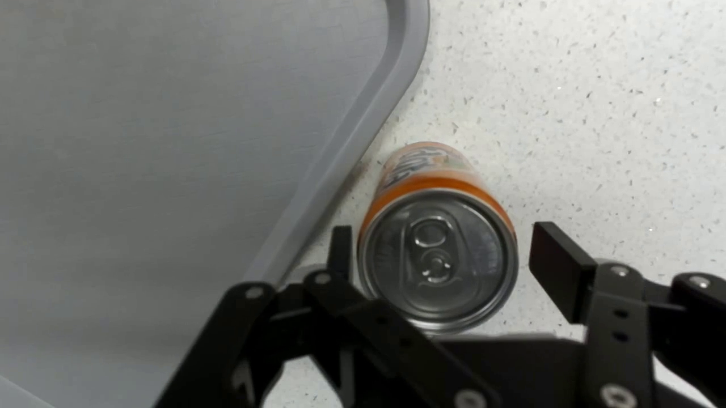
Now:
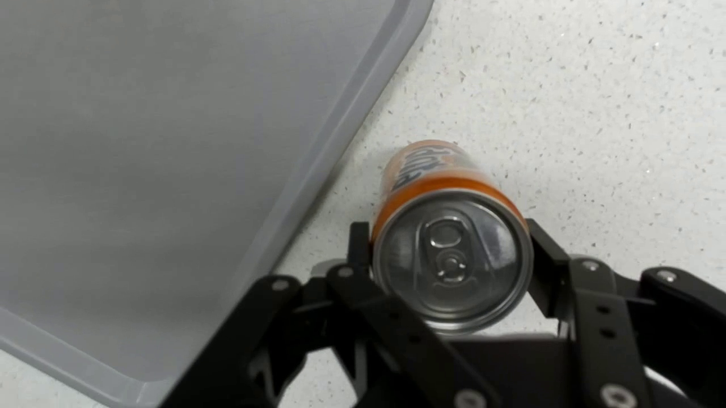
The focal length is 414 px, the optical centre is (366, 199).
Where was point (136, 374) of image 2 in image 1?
out of view
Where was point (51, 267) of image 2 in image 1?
[20, 314]
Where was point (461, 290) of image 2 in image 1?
moved
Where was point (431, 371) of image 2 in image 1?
on the gripper
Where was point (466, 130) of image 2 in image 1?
hidden
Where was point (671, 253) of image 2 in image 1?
hidden
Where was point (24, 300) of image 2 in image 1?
out of view
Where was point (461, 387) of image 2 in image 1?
on the gripper
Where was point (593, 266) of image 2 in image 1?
on the gripper
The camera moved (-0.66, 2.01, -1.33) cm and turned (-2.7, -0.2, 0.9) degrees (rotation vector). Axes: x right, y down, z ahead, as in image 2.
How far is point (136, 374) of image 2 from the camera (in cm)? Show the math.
In image 1: out of view, so can't triangulate
Depth ≈ 33.5 cm
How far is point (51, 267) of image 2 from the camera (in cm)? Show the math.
In image 1: (20, 314)
Lens distortion: small
Without the rotation = (20, 314) rotated by (2.7, 0.2, -0.9) degrees = (28, 298)
Parallax in y = 298 - 267 = 31 px
Pixels from centre = 298 - 199 = 99 px
Depth = (focal length × move down - pixels from centre × move ahead) / parallax = (414 × 2.01 - 99 × (-1.33)) / 31 = (832.14 - (-131.67)) / 31 = 963.81 / 31 = 31.1 cm
